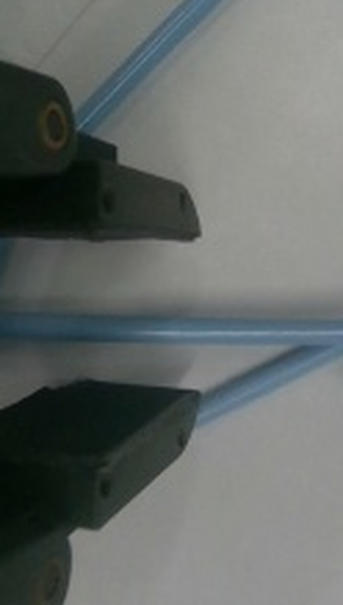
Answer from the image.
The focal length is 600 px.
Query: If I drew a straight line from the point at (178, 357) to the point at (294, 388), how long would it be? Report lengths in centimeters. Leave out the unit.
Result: 2.3
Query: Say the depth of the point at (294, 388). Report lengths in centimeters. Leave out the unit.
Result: 11.7
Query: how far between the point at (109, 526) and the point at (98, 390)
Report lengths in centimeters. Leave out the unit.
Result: 3.1
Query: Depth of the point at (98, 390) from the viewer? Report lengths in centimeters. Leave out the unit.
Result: 10.0
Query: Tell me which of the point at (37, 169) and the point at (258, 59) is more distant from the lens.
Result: point at (258, 59)
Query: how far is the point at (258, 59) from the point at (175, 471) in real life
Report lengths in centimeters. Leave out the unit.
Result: 8.0
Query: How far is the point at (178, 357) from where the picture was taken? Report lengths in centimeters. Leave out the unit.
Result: 11.5
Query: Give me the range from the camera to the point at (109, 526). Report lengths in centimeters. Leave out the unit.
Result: 11.5
